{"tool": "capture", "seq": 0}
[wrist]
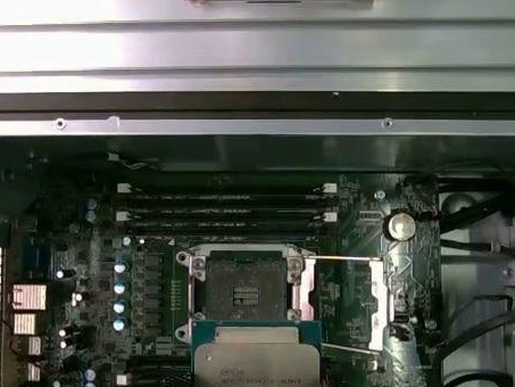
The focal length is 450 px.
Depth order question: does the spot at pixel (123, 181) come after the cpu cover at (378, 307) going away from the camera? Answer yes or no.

yes

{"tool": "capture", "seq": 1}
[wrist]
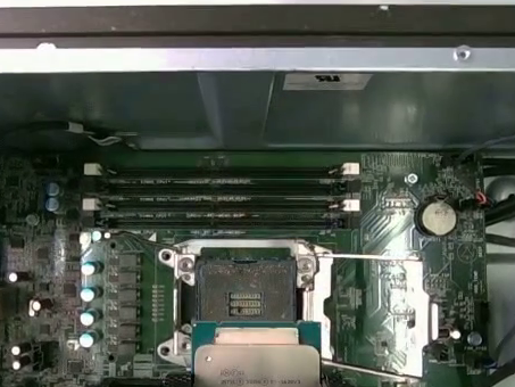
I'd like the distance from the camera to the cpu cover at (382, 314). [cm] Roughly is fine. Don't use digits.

twenty-seven centimetres

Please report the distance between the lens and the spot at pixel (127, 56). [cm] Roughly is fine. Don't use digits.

twelve centimetres

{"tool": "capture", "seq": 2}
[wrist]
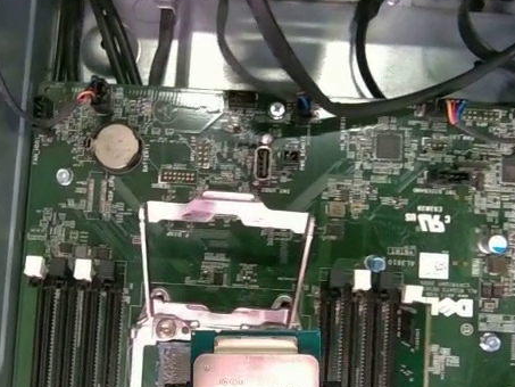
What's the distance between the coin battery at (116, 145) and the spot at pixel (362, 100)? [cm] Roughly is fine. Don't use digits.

twelve centimetres

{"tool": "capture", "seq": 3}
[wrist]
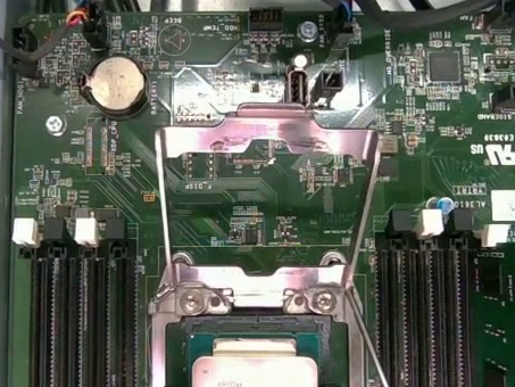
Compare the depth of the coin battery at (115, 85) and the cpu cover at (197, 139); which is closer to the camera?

the cpu cover

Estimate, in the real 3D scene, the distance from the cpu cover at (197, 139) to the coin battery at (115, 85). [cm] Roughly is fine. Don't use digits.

six centimetres

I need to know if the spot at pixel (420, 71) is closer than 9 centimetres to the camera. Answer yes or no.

no

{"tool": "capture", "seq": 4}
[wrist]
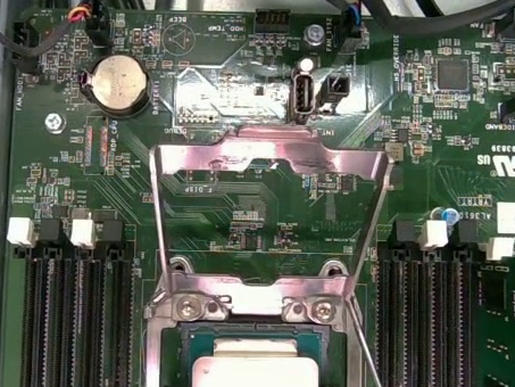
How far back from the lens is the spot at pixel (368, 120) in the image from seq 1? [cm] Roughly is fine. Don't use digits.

twenty-two centimetres

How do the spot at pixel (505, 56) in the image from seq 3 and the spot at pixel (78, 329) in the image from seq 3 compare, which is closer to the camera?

the spot at pixel (78, 329) in the image from seq 3

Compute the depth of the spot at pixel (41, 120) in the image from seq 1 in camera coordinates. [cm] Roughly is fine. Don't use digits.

twenty-one centimetres

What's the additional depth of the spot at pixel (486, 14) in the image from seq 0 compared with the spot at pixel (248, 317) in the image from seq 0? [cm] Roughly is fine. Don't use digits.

five centimetres

